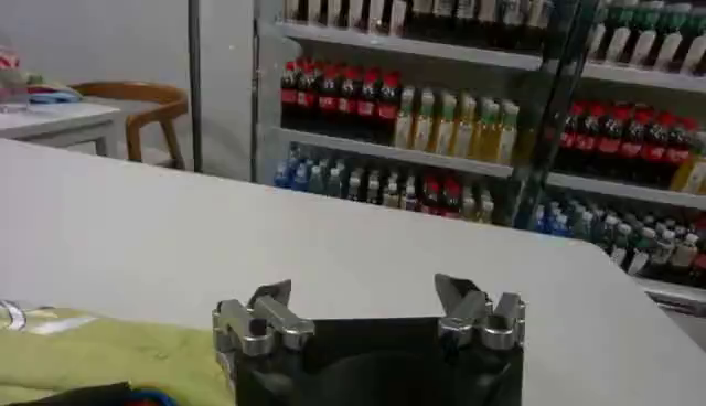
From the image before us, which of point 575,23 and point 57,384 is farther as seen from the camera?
point 575,23

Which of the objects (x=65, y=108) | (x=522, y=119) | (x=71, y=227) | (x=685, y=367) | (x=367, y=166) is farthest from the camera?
(x=367, y=166)

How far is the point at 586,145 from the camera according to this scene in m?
1.224

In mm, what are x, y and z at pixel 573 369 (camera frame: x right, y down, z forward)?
(200, 147, 335)

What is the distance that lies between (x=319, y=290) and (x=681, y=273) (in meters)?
1.547

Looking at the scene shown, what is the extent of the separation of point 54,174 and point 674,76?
158.9 centimetres

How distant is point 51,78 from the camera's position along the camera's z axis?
2.113 m

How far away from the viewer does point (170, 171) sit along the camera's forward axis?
2.168 ft

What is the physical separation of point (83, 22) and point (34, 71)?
1.569ft

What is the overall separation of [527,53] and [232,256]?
46.01 inches

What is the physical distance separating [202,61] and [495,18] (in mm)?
1482

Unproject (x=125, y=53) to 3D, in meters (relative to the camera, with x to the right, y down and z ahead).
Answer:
(-1.270, -0.856, 1.978)

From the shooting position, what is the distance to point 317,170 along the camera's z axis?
1.400 meters

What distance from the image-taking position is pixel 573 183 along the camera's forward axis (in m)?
1.231

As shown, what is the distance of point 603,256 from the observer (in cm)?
55.8

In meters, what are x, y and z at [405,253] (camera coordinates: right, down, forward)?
(0.065, 0.058, 0.495)

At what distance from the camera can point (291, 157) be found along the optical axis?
158.4cm

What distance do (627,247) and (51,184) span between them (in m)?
1.658

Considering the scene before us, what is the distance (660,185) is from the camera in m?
1.244

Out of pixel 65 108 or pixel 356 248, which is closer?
pixel 356 248

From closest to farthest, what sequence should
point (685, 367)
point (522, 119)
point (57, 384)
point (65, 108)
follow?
point (57, 384)
point (685, 367)
point (65, 108)
point (522, 119)

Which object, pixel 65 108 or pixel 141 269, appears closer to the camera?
pixel 141 269

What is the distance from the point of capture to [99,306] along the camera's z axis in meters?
0.335
